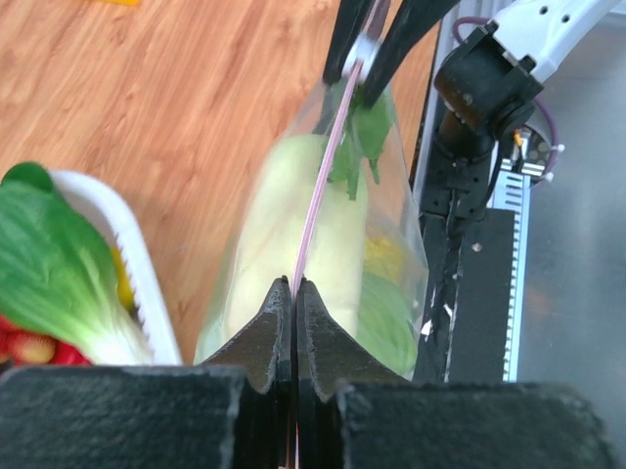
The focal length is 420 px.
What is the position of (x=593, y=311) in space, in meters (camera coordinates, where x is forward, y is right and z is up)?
(0.438, 0.287, -0.079)

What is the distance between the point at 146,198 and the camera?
0.487 meters

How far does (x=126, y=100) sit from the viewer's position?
537 mm

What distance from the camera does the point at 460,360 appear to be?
1.376 feet

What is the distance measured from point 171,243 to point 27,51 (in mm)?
369

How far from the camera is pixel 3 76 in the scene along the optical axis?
0.553 meters

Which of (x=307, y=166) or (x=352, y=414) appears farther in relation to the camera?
(x=307, y=166)

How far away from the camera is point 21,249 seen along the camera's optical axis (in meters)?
0.300

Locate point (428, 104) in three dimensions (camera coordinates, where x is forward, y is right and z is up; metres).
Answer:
(0.530, 0.144, 0.162)

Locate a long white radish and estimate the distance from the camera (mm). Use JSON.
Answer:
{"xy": [288, 225], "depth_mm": 161}

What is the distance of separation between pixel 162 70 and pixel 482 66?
397 millimetres

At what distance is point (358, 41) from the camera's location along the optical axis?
145mm

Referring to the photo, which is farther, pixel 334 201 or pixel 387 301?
pixel 387 301

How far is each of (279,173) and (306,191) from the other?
1.7 centimetres

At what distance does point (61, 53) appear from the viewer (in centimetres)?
56.6

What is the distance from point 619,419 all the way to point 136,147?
0.589 metres

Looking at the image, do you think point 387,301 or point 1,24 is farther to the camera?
point 1,24

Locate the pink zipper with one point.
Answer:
[321,187]

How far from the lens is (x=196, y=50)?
566mm
